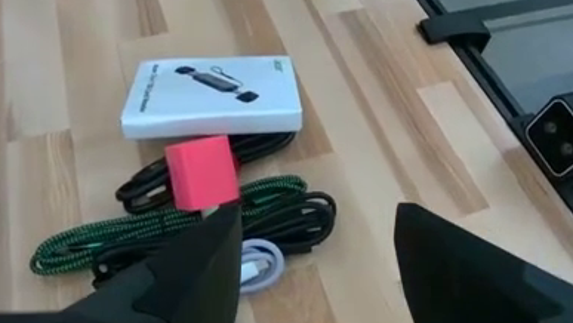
Prompt: Please compute the straight-line distance between the surface at (526, 31) and the surface at (561, 6).
[A] 10.1 in
[B] 39.4 in
[C] 25.0 in
[D] 15.9 in
Response: A

Prompt: Which is the more distant of the surface at (526, 31) and the surface at (347, 129)?
[A] the surface at (526, 31)
[B] the surface at (347, 129)
Response: A

Prompt: Depth reading at the surface at (477, 175)?
[A] 13.7 in
[B] 25.6 in
Response: A

Prompt: How long would a straight line from the surface at (159, 181) to the surface at (347, 129) be?
[A] 5.7 in
[B] 2.9 in
Response: A

Prompt: Give the depth of the surface at (159, 181) relative to the camera.
[A] 2.5 in
[B] 5.4 in
[C] 11.9 in
Response: C

Prompt: From where the camera sits, does the surface at (561, 6) lie nearer than the surface at (233, 100)?
[A] Yes
[B] No
Response: B

Prompt: How far is the surface at (196, 129) from where the picture was taken?
[A] 24.4 in
[B] 48.9 in
[C] 6.1 in
[D] 12.2 in
Response: D

